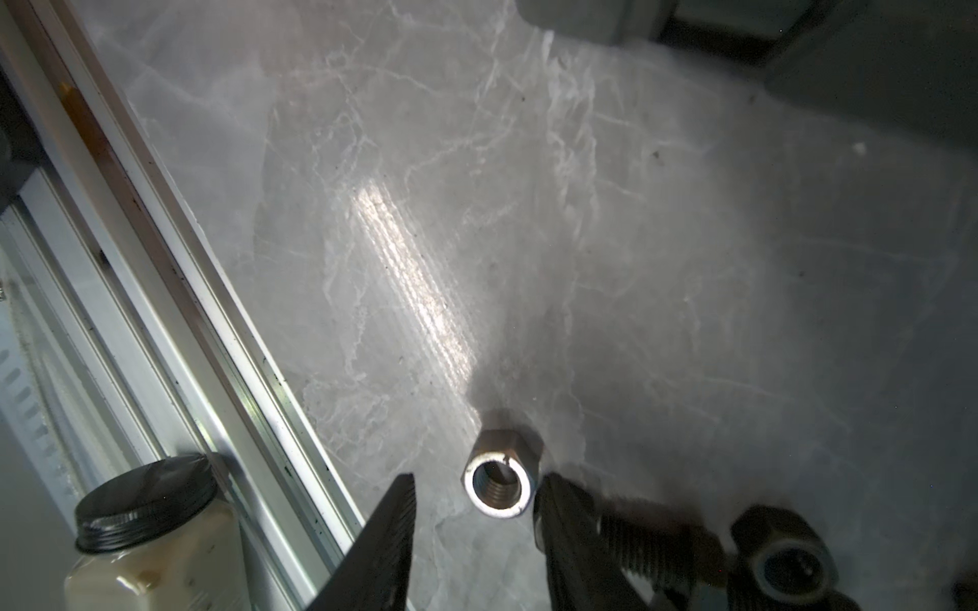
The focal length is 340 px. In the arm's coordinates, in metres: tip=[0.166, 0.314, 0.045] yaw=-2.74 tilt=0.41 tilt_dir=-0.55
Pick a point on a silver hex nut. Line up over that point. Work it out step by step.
Silver hex nut: pixel (499, 484)
Spot straight below the gripper: (490, 446)
Gap right in the picture ≈ 0.002 m
Gap up in the picture ≈ -0.015 m
Picture right, in the arm's axes = (cos(yaw), sin(yaw)) = (cos(-2.74), sin(-2.74)) = (-0.920, -0.391)
Picture up, in the arm's axes = (-sin(yaw), cos(yaw)) = (0.391, -0.920)
Move = gap right * picture right + gap up * picture up = 0.002 * (-0.920, -0.391) + (-0.015) * (0.391, -0.920) = (-0.008, 0.013) m
Goal = tip + move = (0.166, 0.314) + (-0.008, 0.013) = (0.158, 0.327) m
Distance to move = sqrt((-0.008)^2 + 0.013^2) = 0.015 m
Already lined up (within 0.02 m)? 0.015 < 0.02, so yes
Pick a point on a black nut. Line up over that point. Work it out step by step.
Black nut: pixel (783, 565)
Spot straight below the gripper: (490, 446)
Gap right in the picture ≈ 0.088 m
Gap up in the picture ≈ -0.024 m
Picture right, in the arm's axes = (cos(yaw), sin(yaw)) = (cos(-2.74), sin(-2.74)) = (-0.920, -0.391)
Picture up, in the arm's axes = (-sin(yaw), cos(yaw)) = (0.391, -0.920)
Move = gap right * picture right + gap up * picture up = 0.088 * (-0.920, -0.391) + (-0.024) * (0.391, -0.920) = (-0.090, -0.012) m
Goal = tip + move = (0.166, 0.314) + (-0.090, -0.012) = (0.076, 0.302) m
Distance to move = sqrt((-0.090)^2 + (-0.012)^2) = 0.091 m
Already lined up (within 0.02 m)? 0.091 >= 0.02, so no
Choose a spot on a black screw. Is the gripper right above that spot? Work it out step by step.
Black screw: pixel (651, 550)
Spot straight below the gripper: (490, 446)
Gap right in the picture ≈ 0.051 m
Gap up in the picture ≈ -0.025 m
Picture right, in the arm's axes = (cos(yaw), sin(yaw)) = (cos(-2.74), sin(-2.74)) = (-0.920, -0.391)
Picture up, in the arm's axes = (-sin(yaw), cos(yaw)) = (0.391, -0.920)
Move = gap right * picture right + gap up * picture up = 0.051 * (-0.920, -0.391) + (-0.025) * (0.391, -0.920) = (-0.057, 0.003) m
Goal = tip + move = (0.166, 0.314) + (-0.057, 0.003) = (0.109, 0.317) m
Distance to move = sqrt((-0.057)^2 + 0.003^2) = 0.057 m
Lined up (within 0.02 m)? 0.057 >= 0.02, so no
